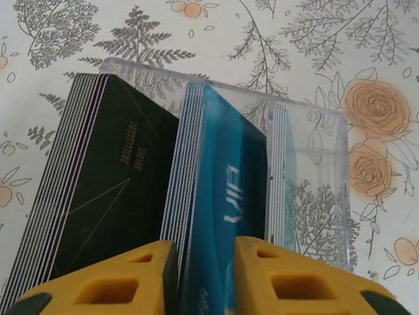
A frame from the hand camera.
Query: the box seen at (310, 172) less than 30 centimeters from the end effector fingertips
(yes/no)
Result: Yes
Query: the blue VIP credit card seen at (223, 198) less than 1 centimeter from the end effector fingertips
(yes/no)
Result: No
